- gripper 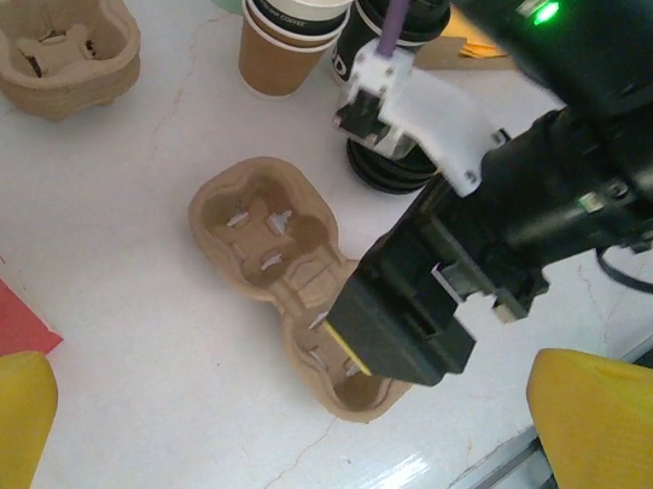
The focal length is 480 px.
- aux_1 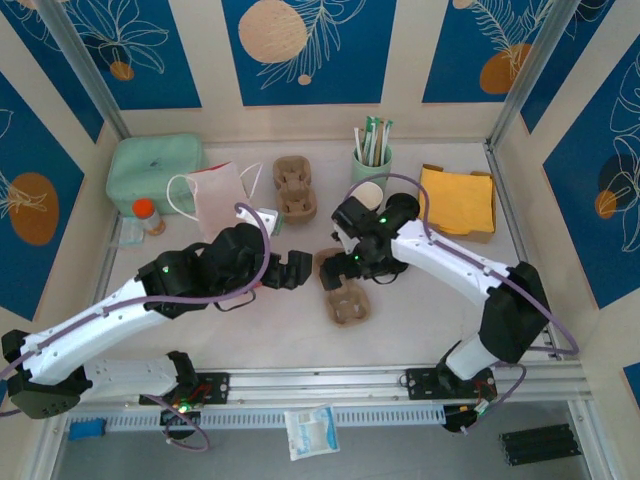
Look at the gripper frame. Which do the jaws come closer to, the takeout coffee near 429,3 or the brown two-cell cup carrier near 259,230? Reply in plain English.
Considering the takeout coffee near 429,3 and the brown two-cell cup carrier near 259,230, the one nearest the gripper tips turns out to be the brown two-cell cup carrier.
